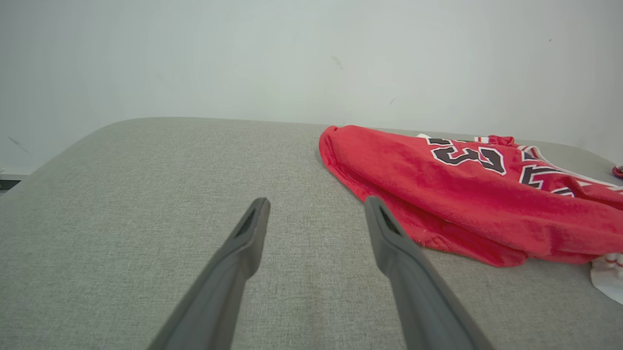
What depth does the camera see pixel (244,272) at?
The depth is 0.075 m.
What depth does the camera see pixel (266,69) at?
The depth is 0.582 m.
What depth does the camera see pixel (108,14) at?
The depth is 0.503 m.
